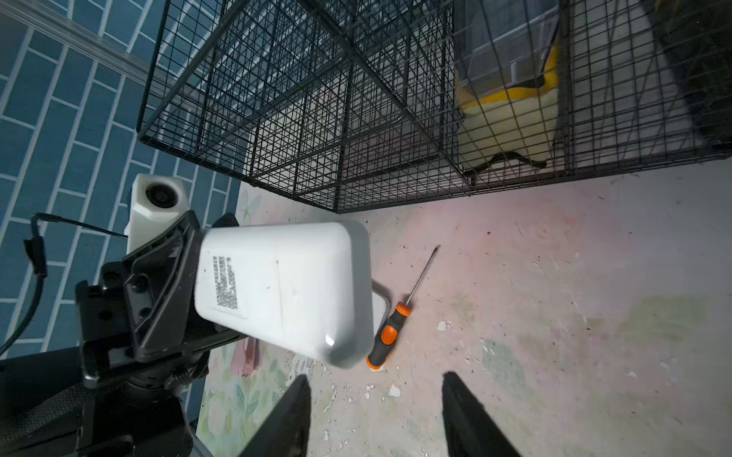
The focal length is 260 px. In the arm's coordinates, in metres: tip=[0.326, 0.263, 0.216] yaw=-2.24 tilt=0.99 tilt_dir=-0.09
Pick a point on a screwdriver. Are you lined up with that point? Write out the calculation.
Screwdriver: at (384, 340)
Where the gripper would land if lowered straight down: (504, 349)
Offset right in the picture ≈ -0.120 m
Offset up in the picture ≈ 0.006 m
Picture right, in the arm's axes = (cos(yaw), sin(yaw)) = (cos(-2.24), sin(-2.24)) = (-0.620, -0.784)
Picture up, in the arm's axes = (-sin(yaw), cos(yaw)) = (0.784, -0.620)
Move = offset right · picture right + offset up · picture up = -0.120 · (-0.620, -0.784) + 0.006 · (0.784, -0.620) = (0.079, 0.090) m
Goal = tip + move = (0.326, 0.263) + (0.079, 0.090) = (0.405, 0.353) m
Length of the move = √(0.079² + 0.090²) = 0.120 m
Lined up (within 0.02 m)? 0.120 ≥ 0.02, so no
